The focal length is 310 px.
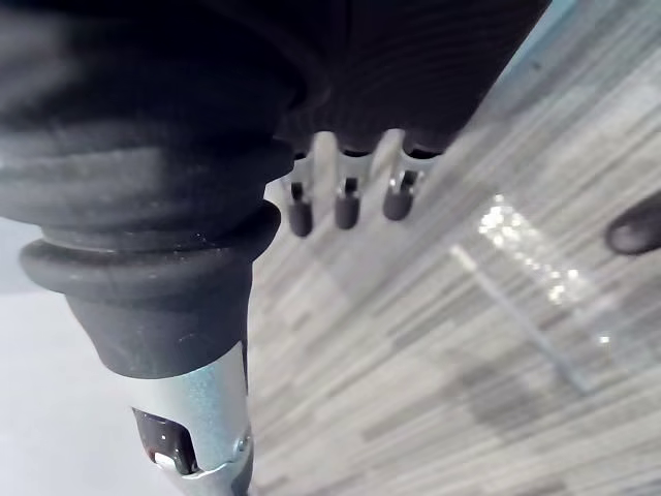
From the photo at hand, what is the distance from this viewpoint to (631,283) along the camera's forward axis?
0.42 m

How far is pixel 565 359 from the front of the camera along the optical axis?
1.531ft

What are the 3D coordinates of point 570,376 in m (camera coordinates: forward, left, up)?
(0.465, -0.371, -0.176)

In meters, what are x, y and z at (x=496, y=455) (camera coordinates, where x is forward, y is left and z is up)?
(0.537, -0.299, -0.339)

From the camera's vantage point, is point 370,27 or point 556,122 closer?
point 370,27

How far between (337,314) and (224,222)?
0.67m

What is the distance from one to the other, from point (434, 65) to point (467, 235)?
516 mm

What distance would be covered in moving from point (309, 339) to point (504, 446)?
1.438 ft

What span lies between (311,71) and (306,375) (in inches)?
31.74

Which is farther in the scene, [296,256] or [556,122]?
[296,256]

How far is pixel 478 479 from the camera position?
55.8cm

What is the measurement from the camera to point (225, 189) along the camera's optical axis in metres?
0.05

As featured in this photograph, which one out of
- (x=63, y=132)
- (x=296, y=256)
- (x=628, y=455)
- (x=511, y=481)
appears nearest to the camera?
(x=63, y=132)

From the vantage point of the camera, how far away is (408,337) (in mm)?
613

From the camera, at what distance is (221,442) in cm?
7.2

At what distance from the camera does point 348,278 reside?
685mm

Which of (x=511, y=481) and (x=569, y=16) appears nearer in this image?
(x=569, y=16)

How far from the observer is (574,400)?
46.3cm

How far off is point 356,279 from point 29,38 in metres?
0.65

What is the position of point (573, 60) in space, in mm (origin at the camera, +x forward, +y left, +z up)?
(436, -355, 281)

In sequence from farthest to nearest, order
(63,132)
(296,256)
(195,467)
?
(296,256), (195,467), (63,132)

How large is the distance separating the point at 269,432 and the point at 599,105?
1014 mm

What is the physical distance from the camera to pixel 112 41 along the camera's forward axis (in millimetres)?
33
